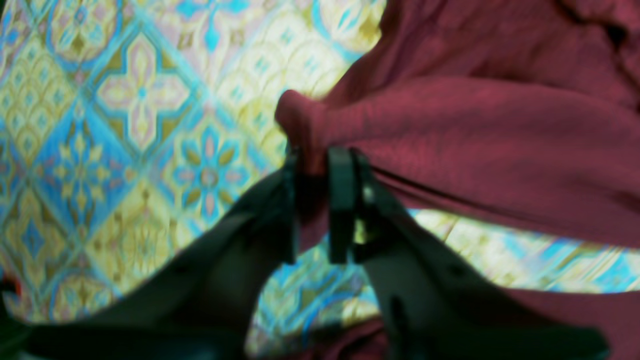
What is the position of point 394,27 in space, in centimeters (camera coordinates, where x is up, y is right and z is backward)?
(10.1, 4.5, -17.5)

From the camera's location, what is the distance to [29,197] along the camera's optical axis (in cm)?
25.1

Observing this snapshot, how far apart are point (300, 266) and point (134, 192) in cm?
15.8

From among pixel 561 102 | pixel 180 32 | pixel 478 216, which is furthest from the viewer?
pixel 180 32

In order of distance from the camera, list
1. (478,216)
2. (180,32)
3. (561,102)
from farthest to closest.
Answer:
(180,32) > (478,216) > (561,102)

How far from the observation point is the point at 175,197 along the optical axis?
22.9 cm

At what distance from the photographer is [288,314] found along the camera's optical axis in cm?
22.1

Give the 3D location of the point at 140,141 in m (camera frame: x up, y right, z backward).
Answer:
(0.035, -0.157, -0.230)

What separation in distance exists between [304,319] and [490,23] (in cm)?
25.0

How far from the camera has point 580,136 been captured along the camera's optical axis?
0.515 feet

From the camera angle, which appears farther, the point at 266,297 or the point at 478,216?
the point at 266,297

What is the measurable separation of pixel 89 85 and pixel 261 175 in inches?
6.86

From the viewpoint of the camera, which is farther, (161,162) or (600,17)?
(161,162)

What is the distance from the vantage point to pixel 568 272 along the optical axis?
18.8 centimetres

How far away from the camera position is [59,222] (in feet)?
0.813

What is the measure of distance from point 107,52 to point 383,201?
0.273m

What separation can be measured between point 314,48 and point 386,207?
16.2 cm

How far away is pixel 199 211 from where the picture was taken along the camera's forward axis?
0.743 ft

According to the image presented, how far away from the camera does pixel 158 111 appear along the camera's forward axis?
0.225m

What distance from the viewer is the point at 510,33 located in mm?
171

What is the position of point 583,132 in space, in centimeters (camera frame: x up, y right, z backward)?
(3.0, 15.0, -15.6)

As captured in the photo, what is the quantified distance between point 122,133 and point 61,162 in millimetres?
70

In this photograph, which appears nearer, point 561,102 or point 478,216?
point 561,102
